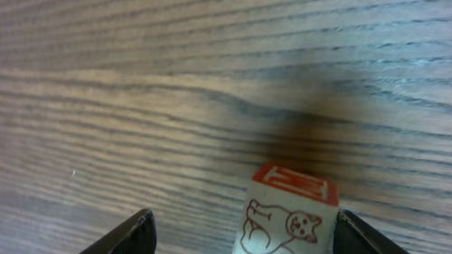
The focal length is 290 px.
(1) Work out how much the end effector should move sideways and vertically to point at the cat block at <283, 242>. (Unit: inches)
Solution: right by 0.5in / down by 0.2in
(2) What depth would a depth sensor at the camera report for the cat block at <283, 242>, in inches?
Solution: 3.8in
